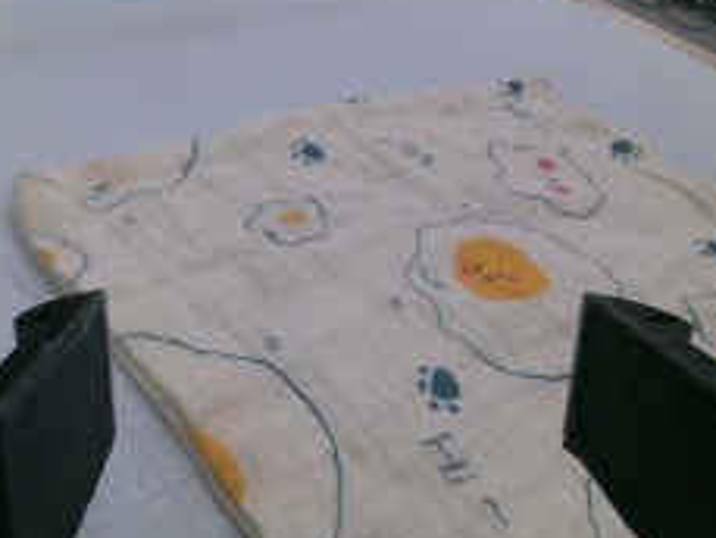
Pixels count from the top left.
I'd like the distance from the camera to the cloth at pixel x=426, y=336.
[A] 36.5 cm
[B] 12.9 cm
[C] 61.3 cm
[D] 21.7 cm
D
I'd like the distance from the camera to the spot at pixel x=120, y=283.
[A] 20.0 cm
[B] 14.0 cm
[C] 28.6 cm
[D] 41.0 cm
A
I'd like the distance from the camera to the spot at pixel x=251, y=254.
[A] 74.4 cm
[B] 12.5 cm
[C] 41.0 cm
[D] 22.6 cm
D
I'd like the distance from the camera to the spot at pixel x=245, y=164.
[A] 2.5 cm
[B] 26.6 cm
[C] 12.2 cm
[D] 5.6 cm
B
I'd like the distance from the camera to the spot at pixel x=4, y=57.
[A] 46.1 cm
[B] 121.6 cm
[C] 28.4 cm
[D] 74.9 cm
C
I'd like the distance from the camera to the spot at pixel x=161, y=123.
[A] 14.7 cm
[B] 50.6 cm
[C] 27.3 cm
C
